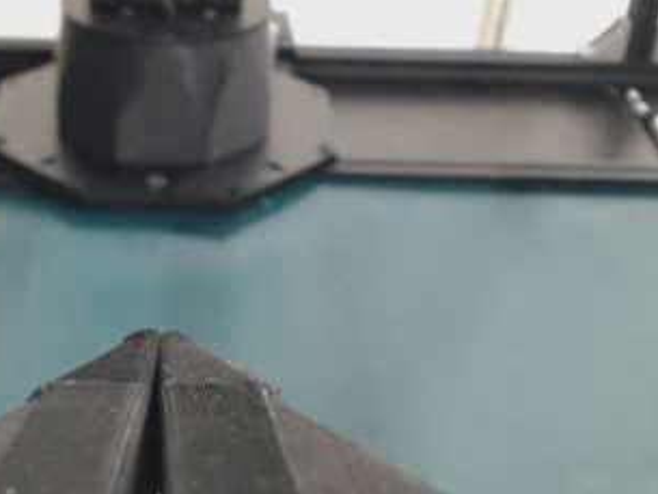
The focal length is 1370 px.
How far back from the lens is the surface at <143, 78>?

approx. 29.3 in

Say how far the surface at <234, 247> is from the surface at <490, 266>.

approx. 5.5 in

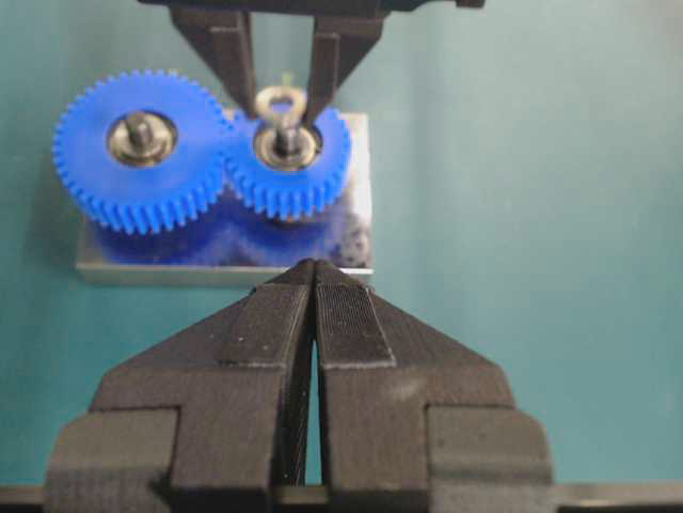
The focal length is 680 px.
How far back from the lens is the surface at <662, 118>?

approx. 16.9 in

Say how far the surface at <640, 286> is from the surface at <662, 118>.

approx. 4.9 in

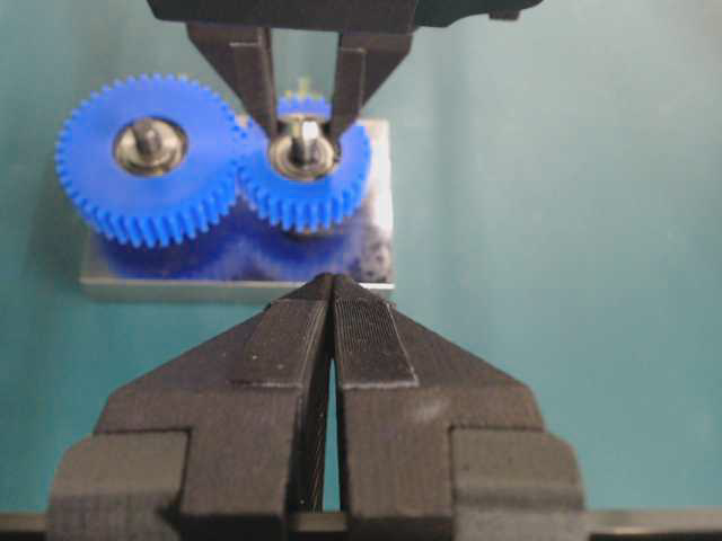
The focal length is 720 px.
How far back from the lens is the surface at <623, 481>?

approx. 13.0 in

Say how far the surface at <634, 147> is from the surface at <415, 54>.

approx. 5.6 in

